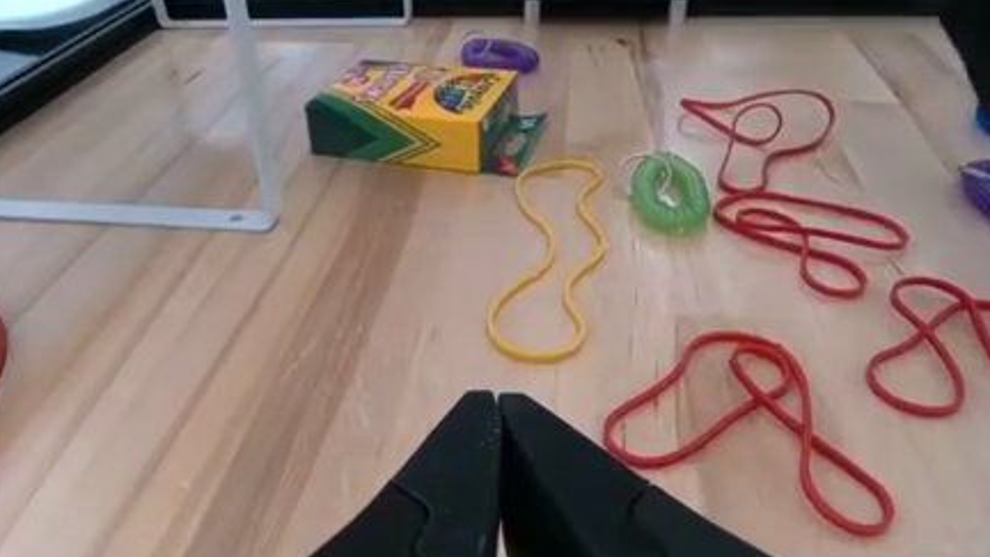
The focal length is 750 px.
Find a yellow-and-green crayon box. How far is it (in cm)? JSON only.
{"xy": [404, 113], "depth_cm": 37.2}
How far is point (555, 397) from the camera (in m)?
0.245
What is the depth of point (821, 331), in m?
0.263
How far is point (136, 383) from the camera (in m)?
0.263
